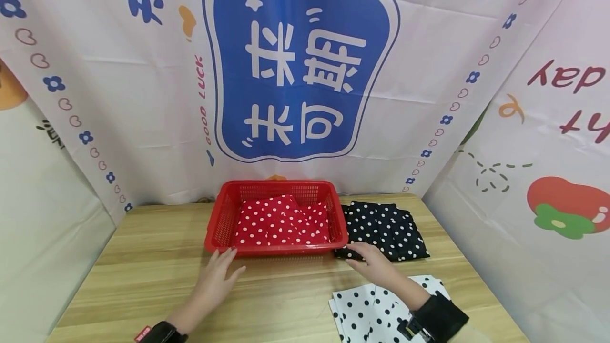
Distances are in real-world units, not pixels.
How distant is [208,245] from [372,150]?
548 millimetres

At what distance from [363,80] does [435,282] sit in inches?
23.27

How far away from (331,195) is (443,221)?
451 mm

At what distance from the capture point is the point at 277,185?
74.6 centimetres

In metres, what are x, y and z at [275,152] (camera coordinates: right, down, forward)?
(-0.105, -0.062, 0.654)

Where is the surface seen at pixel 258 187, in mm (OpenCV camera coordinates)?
(-172, 55, 738)

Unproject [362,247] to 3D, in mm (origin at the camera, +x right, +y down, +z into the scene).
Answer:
(106, 175, 480)

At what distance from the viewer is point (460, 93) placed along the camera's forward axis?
647 mm

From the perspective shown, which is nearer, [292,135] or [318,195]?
[292,135]

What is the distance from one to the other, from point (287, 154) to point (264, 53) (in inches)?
11.72

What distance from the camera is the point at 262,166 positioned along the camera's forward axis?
69.3 centimetres

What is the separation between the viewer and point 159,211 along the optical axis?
0.720m

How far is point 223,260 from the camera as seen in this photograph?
0.437 metres

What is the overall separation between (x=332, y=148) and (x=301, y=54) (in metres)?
0.306

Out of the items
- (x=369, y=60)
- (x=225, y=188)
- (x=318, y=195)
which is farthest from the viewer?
(x=318, y=195)

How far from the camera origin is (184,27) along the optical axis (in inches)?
16.97

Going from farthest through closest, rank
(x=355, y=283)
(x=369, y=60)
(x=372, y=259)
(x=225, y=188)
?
(x=225, y=188) > (x=355, y=283) > (x=369, y=60) > (x=372, y=259)

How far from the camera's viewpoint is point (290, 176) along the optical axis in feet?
2.409

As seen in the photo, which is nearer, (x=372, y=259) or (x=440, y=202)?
(x=372, y=259)

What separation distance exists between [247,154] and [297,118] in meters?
0.177

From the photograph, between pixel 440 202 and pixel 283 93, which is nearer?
pixel 283 93

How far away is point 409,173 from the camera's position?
84.8cm

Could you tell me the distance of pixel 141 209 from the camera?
721 millimetres
